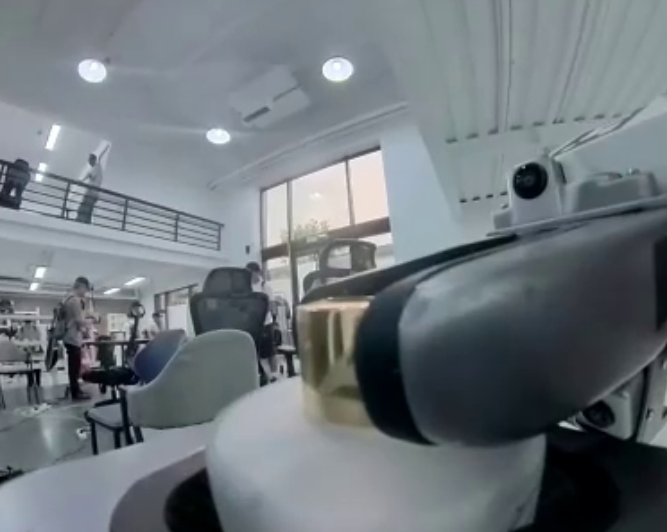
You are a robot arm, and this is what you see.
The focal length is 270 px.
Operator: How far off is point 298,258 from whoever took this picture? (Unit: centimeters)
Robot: 601.8 cm.
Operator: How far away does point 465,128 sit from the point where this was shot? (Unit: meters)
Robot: 2.364 m.
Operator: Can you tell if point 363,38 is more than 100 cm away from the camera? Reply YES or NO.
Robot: YES.
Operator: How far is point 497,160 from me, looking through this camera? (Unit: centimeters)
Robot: 285.3 cm.
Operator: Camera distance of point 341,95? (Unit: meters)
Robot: 4.670 m.
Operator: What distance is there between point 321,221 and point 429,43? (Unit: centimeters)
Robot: 439.3 cm.
